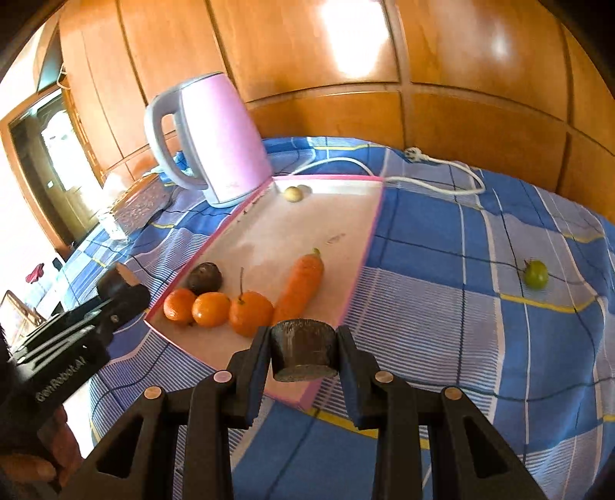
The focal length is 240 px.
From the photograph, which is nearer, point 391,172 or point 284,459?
point 284,459

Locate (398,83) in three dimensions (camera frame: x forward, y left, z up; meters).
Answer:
(0.314, -0.178, 0.345)

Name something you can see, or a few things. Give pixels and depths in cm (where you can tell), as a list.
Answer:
- green fruit (535, 273)
- carrot (302, 282): 20.1 cm
- dark round fruit (205, 276): 24.1 cm
- small tan fruit (293, 193): 34.0 cm

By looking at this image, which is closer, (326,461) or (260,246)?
(326,461)

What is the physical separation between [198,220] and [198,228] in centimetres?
3.0

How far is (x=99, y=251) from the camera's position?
47.6 centimetres

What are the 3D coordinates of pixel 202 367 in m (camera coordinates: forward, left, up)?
(0.188, 0.091, -0.090)

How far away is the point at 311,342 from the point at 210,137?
0.350 meters

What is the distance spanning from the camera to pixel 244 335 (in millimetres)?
190

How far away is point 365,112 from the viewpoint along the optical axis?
38.5cm

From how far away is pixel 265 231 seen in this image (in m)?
0.313

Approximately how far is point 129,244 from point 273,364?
512 mm

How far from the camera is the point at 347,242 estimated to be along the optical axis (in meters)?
0.263

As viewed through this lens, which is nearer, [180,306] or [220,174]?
[180,306]

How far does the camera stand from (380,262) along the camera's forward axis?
240 millimetres

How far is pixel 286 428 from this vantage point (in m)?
0.142

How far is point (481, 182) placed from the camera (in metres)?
0.293

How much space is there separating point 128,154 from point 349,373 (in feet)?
3.780
